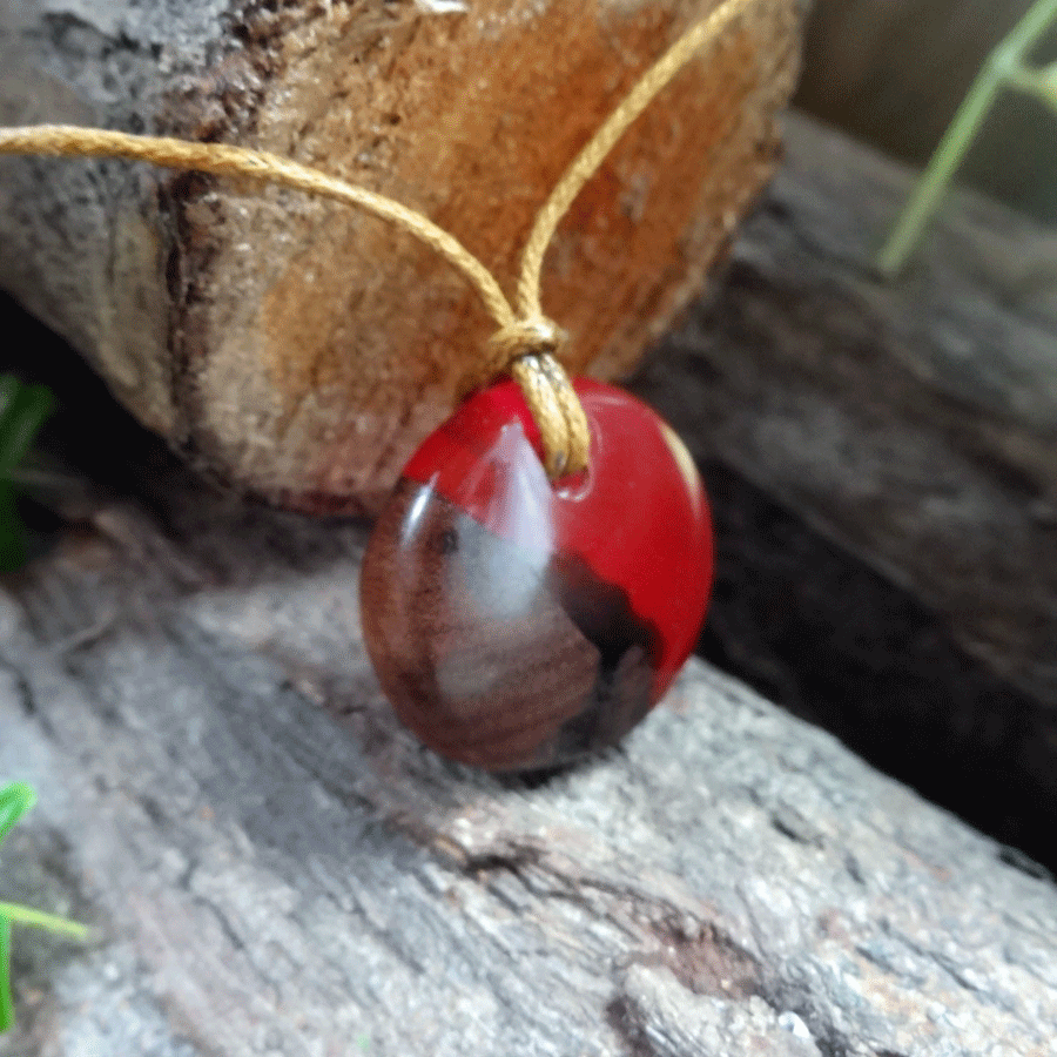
What depth would a depth sensor at the camera report for the red resin pendant at (537, 580)? [mm] A rough figure will do. Return JSON.
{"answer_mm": 107}
Teleop here, how wide is the red resin pendant at (537, 580) so I can set the jaws? [mm] A rough figure will do. Return JSON.
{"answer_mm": 24}
